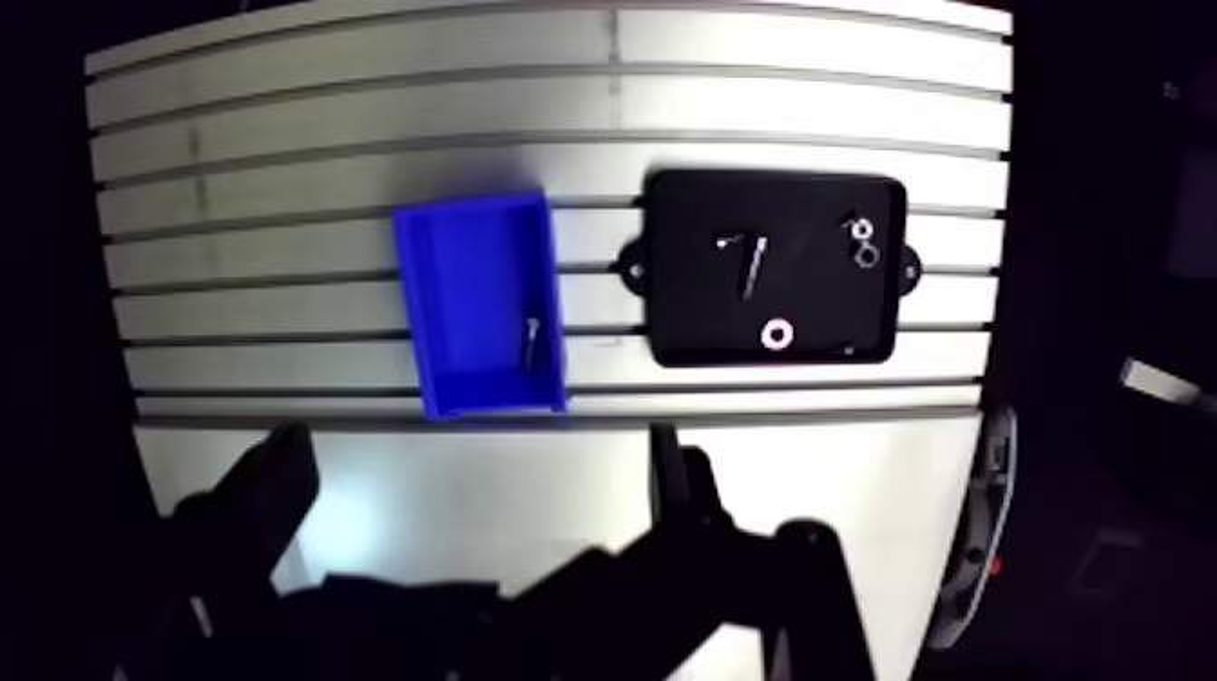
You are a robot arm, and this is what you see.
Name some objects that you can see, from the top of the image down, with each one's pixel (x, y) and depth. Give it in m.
metal nut: [861, 229]; 0.509 m
metal nut: [868, 256]; 0.514 m
black tray: [730, 267]; 0.521 m
blue plastic bin: [480, 290]; 0.529 m
metal nut: [777, 334]; 0.539 m

